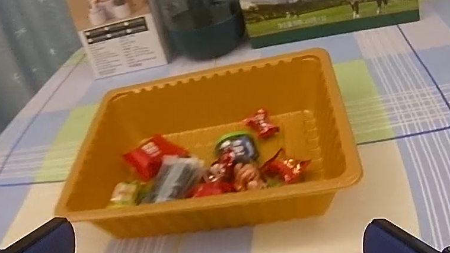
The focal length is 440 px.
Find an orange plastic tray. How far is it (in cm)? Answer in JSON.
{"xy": [195, 108], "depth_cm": 53.3}
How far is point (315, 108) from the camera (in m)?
0.499
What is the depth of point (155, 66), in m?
0.738
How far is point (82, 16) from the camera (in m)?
0.697
